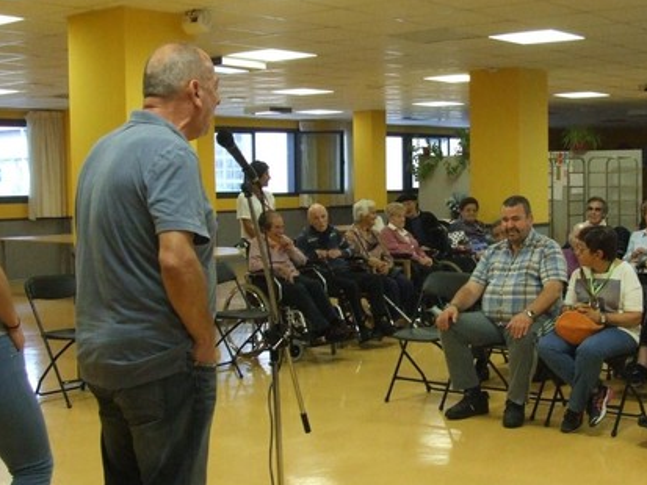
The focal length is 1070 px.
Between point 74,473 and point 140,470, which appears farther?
point 74,473

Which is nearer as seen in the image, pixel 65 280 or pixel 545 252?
pixel 545 252

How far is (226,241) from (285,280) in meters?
9.86

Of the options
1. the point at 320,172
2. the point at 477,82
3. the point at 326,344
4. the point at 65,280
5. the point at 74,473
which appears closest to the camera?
the point at 74,473

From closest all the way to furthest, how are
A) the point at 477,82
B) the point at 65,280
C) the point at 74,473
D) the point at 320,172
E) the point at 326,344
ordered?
the point at 74,473 → the point at 65,280 → the point at 326,344 → the point at 477,82 → the point at 320,172

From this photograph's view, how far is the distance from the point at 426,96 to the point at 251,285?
7.69 metres

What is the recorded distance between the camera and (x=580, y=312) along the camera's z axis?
5434mm

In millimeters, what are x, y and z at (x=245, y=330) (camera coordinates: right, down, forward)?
(-671, 764, 9290)

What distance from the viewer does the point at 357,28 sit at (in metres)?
8.58

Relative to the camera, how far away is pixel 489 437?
539 centimetres

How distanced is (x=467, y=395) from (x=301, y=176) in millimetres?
14861

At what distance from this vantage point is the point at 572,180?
1505 cm

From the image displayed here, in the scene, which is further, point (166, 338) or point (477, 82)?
point (477, 82)

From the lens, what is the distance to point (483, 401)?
590 centimetres

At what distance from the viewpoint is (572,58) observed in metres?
10.4

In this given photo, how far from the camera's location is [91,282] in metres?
2.52

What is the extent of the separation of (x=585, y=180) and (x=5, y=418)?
42.6 feet

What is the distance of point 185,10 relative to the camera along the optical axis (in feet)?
25.4

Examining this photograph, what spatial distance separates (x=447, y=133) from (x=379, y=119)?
5664mm

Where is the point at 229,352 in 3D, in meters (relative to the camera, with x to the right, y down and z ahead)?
(-0.68, 0.80, 7.81)

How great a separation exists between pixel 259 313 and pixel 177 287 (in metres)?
5.07

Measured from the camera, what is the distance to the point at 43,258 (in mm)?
15829

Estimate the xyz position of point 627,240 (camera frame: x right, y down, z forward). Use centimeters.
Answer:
(277, -2, 956)
